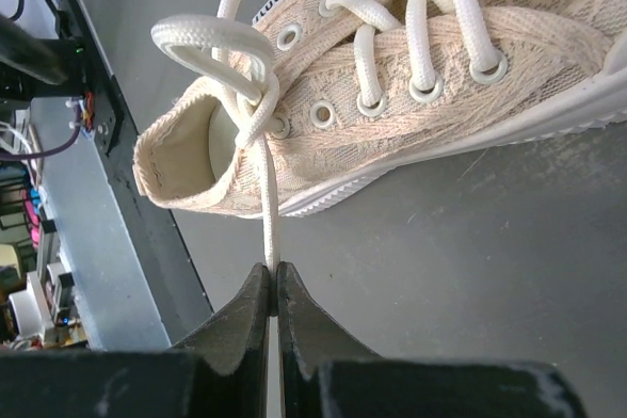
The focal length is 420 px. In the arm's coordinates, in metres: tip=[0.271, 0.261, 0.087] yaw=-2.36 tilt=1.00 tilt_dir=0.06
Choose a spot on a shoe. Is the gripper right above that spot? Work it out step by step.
Shoe: at (382, 63)
Spot straight below the gripper: (398, 229)
Error right in the image ≈ 0.029 m (measured in the arm's xy plane; from this camera angle, the point appears left of the landing spot)
Error up in the image ≈ 0.069 m
Image right, in the arm's axes = (cos(yaw), sin(yaw)) = (cos(-2.36), sin(-2.36)) = (-0.710, -0.704)
Image up, in the arm's axes = (-sin(yaw), cos(yaw)) = (0.704, -0.710)
Move = error right · image right + error up · image up = 0.029 · (-0.710, -0.704) + 0.069 · (0.704, -0.710) = (0.028, -0.069) m
New position = tip + move = (0.271, 0.261) + (0.028, -0.069) = (0.299, 0.192) m
Distance to move = √(0.028² + (-0.069)²) = 0.074 m
Lined up (within 0.02 m)? 0.074 ≥ 0.02, so no
